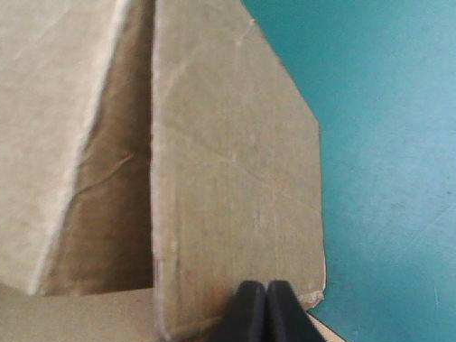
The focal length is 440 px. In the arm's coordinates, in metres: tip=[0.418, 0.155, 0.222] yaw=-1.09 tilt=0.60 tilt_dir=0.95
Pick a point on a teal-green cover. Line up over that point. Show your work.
Teal-green cover: at (426, 92)
Where the gripper would land: (331, 292)
Offset right in the picture ~ 0.055 m
Offset up in the picture ~ 0.114 m
Picture right, in the arm's axes = (cos(yaw), sin(yaw)) = (cos(-1.09), sin(-1.09)) = (0.462, -0.887)
Picture up, in the arm's axes = (-sin(yaw), cos(yaw)) = (0.887, 0.462)
Move = offset right * picture right + offset up * picture up = 0.055 * (0.462, -0.887) + 0.114 * (0.887, 0.462) = (0.127, 0.004) m
Target = tip + move = (0.418, 0.155) + (0.127, 0.004) = (0.545, 0.159) m
Length of the move = sqrt(0.127**2 + 0.004**2) = 0.127 m
Lined up to begin with (within 0.02 m)? 0.127 >= 0.02, so no
